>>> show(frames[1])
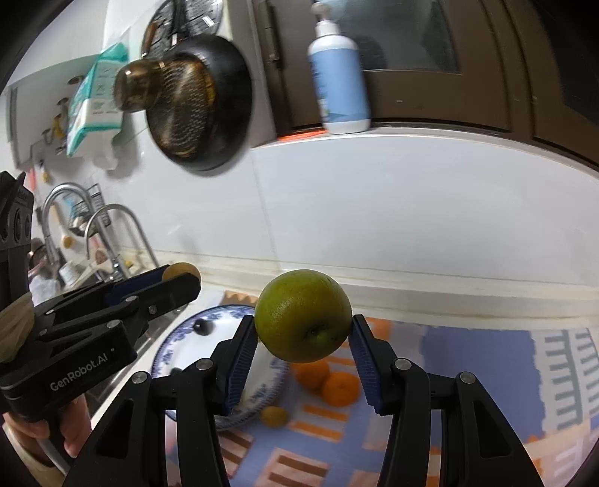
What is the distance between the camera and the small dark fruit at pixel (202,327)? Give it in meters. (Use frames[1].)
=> Approx. 0.328m.
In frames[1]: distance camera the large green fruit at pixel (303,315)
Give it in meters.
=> Approx. 0.093m.
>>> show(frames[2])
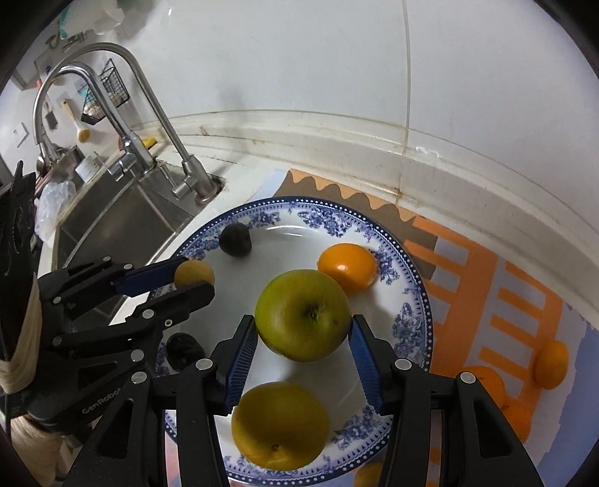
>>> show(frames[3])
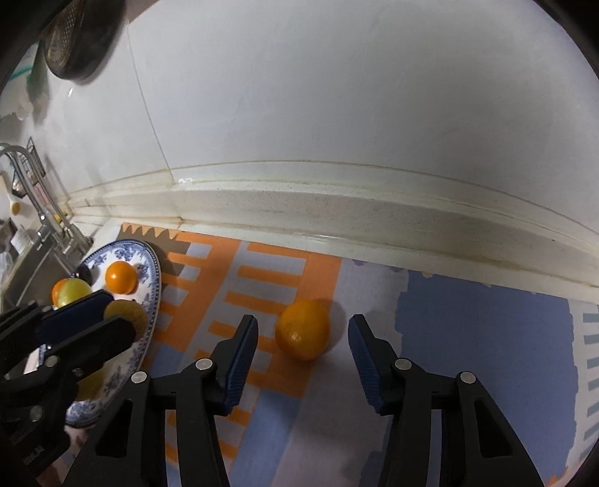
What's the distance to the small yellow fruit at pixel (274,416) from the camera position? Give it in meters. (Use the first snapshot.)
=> Approx. 0.198m.
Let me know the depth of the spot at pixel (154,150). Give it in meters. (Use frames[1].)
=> Approx. 0.346m.
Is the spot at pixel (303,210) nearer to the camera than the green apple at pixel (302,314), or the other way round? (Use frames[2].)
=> The green apple at pixel (302,314).
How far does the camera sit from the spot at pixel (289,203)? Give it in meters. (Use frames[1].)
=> Approx. 0.312m.
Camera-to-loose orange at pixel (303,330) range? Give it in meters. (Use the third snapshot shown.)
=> Approx. 0.117m.
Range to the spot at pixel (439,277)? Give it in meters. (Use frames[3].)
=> Approx. 0.149m.
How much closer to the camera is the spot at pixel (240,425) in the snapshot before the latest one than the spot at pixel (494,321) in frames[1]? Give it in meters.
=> 0.167m.
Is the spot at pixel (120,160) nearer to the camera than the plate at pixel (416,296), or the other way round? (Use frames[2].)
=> The plate at pixel (416,296).
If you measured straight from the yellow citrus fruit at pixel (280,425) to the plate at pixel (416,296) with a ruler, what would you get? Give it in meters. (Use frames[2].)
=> Approx. 0.106m.
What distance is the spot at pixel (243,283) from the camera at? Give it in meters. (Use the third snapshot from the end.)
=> Approx. 0.424m.
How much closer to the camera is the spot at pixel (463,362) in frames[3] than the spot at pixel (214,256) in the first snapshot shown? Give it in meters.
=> 0.330m.
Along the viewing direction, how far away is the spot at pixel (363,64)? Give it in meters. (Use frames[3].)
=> Approx. 0.099m.
